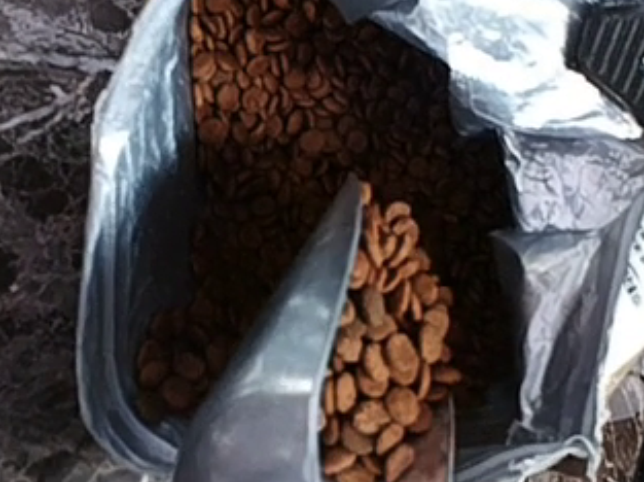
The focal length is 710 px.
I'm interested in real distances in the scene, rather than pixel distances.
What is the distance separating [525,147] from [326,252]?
2.69 inches

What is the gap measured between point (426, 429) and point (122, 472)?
8.0cm

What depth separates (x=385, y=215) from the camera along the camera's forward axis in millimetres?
151

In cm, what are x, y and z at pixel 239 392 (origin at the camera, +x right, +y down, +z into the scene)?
(-1.2, 2.3, 10.4)

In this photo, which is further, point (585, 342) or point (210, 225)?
point (210, 225)

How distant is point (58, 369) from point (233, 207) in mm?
60

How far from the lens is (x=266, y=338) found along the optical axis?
0.111 metres

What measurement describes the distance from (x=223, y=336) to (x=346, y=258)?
0.059 meters

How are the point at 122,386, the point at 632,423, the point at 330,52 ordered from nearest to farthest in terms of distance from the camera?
the point at 122,386, the point at 330,52, the point at 632,423

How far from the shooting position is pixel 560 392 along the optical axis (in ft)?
0.496

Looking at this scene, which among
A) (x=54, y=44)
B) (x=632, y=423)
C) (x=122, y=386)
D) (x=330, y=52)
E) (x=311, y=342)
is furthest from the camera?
(x=632, y=423)

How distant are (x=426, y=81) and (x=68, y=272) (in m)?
0.104

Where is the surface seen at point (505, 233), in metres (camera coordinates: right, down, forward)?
(0.045, -0.002, 0.171)

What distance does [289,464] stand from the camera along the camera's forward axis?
9.1cm

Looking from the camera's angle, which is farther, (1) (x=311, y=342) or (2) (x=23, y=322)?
(2) (x=23, y=322)

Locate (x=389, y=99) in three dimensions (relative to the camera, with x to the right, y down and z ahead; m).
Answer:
(0.017, -0.035, 0.173)

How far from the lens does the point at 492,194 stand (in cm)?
17.5

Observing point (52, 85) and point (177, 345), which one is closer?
point (177, 345)

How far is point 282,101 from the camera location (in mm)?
174

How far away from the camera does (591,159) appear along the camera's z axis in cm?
16.6

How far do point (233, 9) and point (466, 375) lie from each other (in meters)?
0.107

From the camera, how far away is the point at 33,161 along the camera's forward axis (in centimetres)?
18.0

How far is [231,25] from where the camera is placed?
17.4 cm
